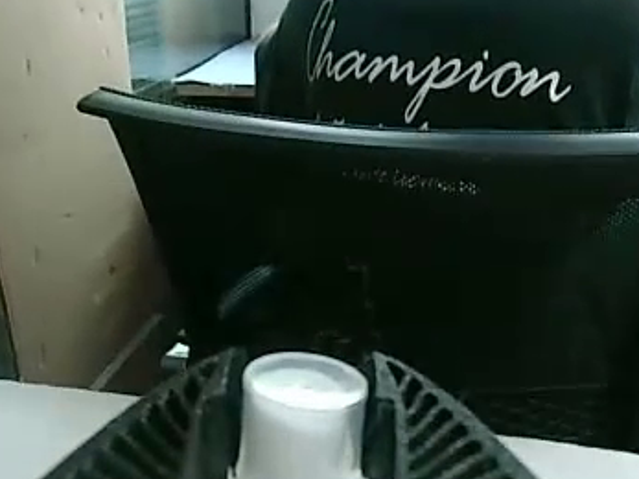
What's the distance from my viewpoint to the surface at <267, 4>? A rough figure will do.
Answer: The surface at <267, 4> sits about 220 cm away.
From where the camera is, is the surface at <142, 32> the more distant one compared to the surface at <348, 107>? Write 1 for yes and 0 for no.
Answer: 1
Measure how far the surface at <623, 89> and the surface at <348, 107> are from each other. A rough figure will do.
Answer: Straight line: 27 cm.
